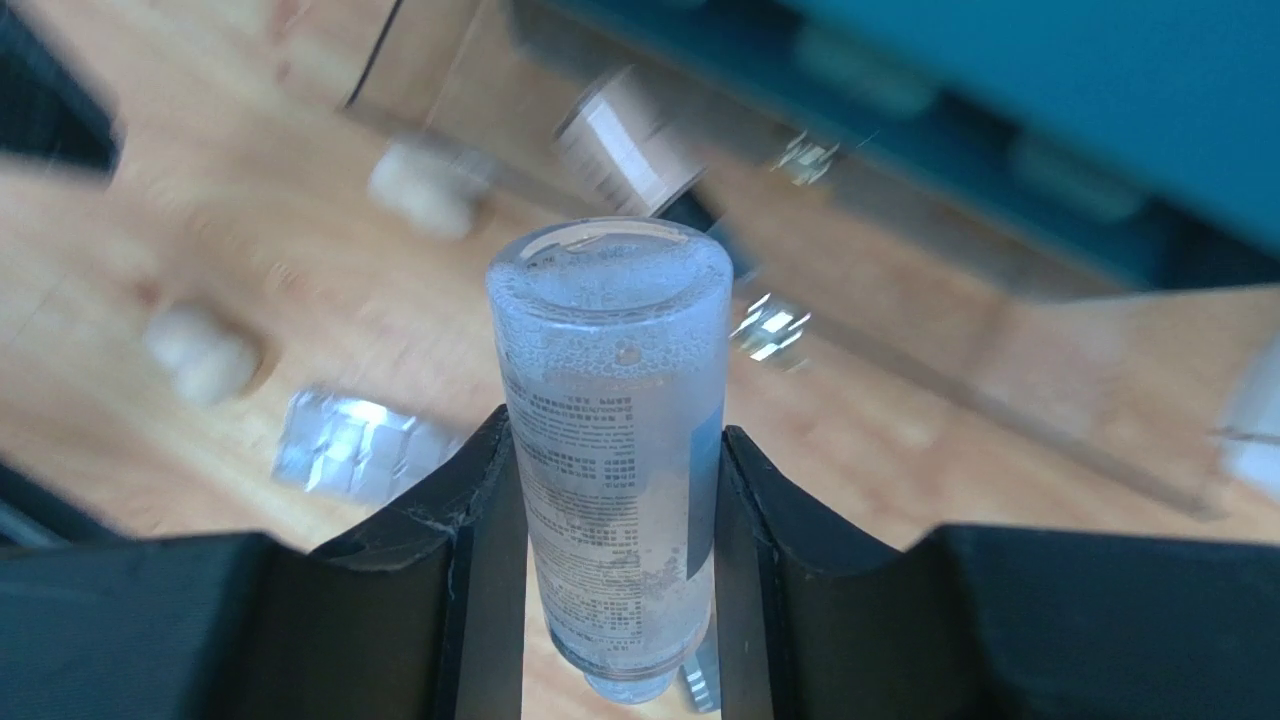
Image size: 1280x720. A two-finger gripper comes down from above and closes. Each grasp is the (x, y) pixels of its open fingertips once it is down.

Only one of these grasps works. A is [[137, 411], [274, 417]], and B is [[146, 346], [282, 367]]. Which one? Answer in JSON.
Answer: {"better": "B", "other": "slips"}

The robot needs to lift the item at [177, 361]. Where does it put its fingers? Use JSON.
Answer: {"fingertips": [[217, 280], [217, 430]]}

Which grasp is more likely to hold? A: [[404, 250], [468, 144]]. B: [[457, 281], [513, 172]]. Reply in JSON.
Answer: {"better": "A", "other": "slips"}

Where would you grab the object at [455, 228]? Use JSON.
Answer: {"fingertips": [[408, 242], [465, 153]]}

